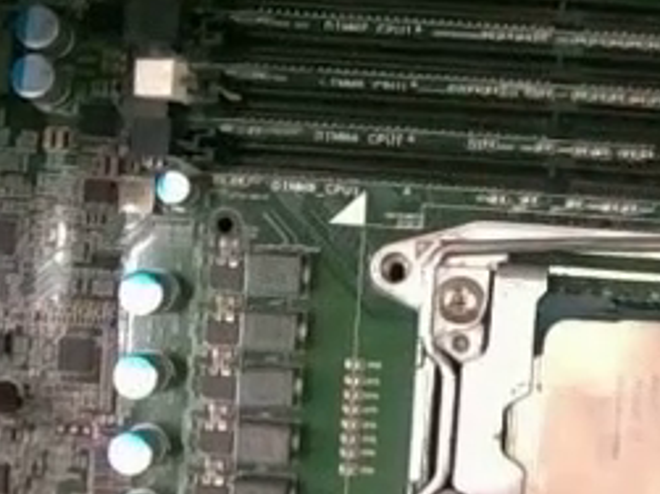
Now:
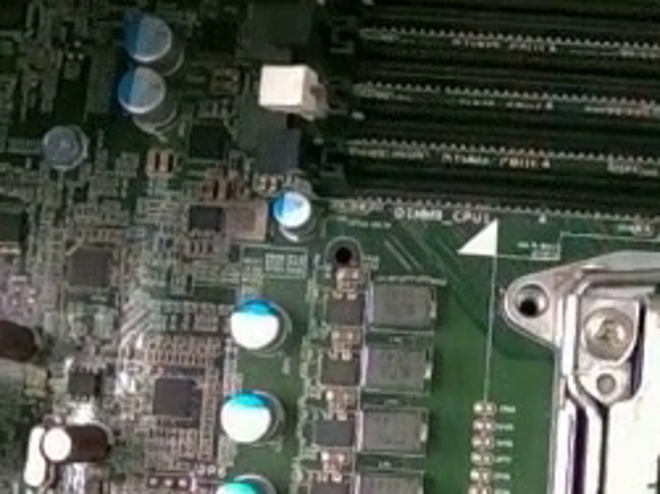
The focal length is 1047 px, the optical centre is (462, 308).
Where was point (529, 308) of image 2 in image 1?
[394, 274]
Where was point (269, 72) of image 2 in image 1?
[141, 64]
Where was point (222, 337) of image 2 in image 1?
[116, 301]
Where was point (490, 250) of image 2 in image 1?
[359, 220]
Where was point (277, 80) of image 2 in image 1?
[149, 72]
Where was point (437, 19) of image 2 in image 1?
[308, 3]
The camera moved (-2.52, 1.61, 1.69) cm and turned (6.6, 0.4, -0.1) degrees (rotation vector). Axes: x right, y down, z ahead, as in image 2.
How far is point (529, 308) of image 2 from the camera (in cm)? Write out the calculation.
Match in image 1: (394, 274)
Lens distortion: small
Without the rotation = (394, 274) rotated by (-6.6, -0.4, 0.1) degrees = (386, 395)
Shift in x = 386 - 529 = -143 px
Pixels from centre = 386 - 462 = -76 px
Depth = (focal length × move right - pixels from centre × move ahead) / shift = (1047 × (-2.52) - (-76) × 1.69) / (-143) = (-2638.44 - (-128.44)) / (-143) = -2510 / (-143) = 17.6 cm
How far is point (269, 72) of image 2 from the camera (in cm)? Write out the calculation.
Match in image 1: (141, 64)
Lens distortion: small
Without the rotation = (141, 64) rotated by (-6.6, -0.4, 0.1) degrees = (140, 187)
Shift in x = 140 - 269 = -129 px
Pixels from centre = 140 - 462 = -322 px
Depth = (focal length × move right - pixels from centre × move ahead) / shift = (1047 × (-2.52) - (-322) × 1.69) / (-129) = (-2638.44 - (-544.18)) / (-129) = -2094.26 / (-129) = 16.2 cm
